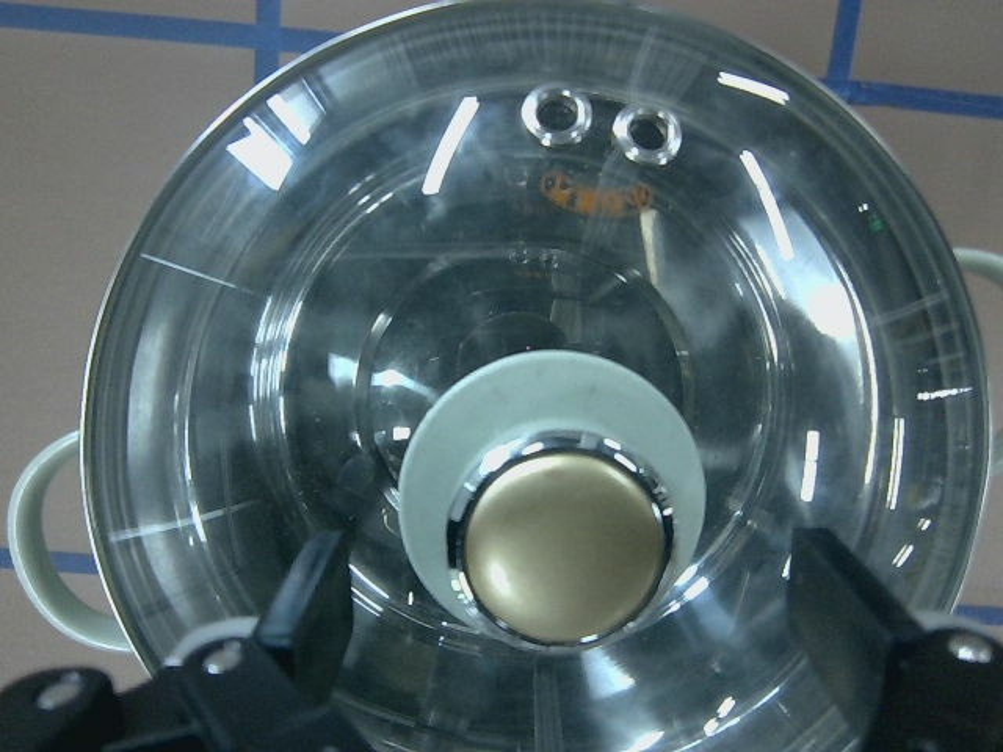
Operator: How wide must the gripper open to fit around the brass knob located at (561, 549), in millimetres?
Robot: 38mm, roughly.
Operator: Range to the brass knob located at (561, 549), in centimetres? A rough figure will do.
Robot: I'd say 14cm.
